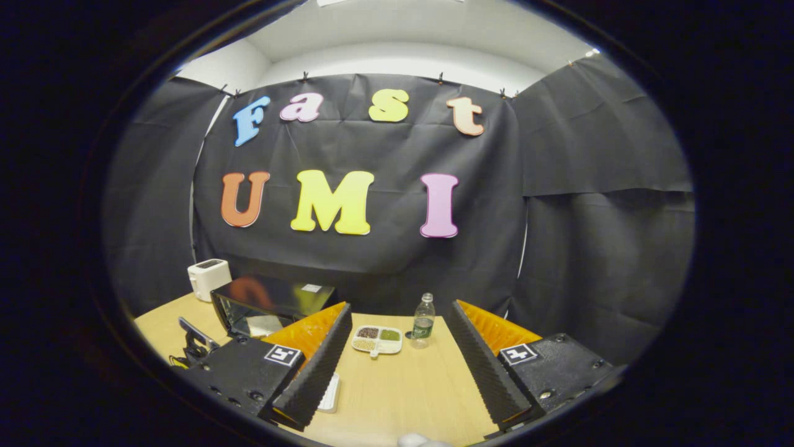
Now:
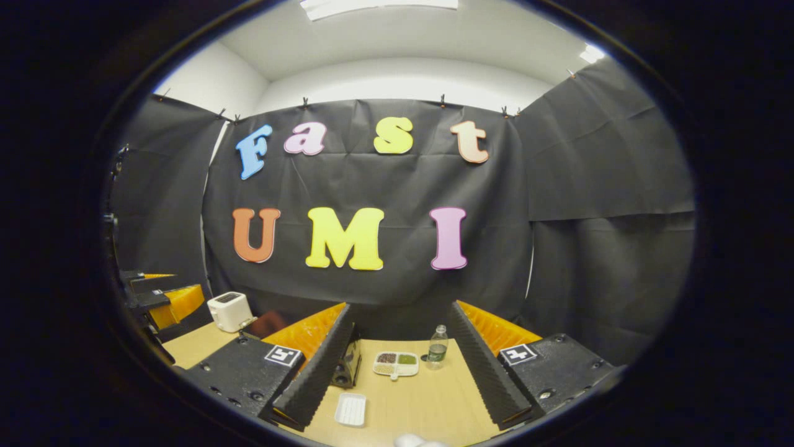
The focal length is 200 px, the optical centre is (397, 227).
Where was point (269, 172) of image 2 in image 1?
[263, 139]
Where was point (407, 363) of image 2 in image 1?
[390, 339]
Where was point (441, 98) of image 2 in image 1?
[440, 76]
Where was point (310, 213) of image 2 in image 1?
[299, 176]
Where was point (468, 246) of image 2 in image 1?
[459, 215]
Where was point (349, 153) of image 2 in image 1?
[343, 120]
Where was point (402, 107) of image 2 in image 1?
[400, 81]
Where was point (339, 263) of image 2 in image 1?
[324, 226]
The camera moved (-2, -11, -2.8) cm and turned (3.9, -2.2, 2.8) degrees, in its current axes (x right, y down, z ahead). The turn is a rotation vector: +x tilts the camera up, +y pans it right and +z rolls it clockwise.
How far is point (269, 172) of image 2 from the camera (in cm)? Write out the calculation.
Match in image 1: (263, 139)
Lens distortion: too large to triangulate
Estimated depth ≈ 83.5 cm
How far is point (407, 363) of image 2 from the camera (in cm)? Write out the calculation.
Match in image 1: (390, 339)
Lens distortion: too large to triangulate
Estimated depth ≈ 58.1 cm
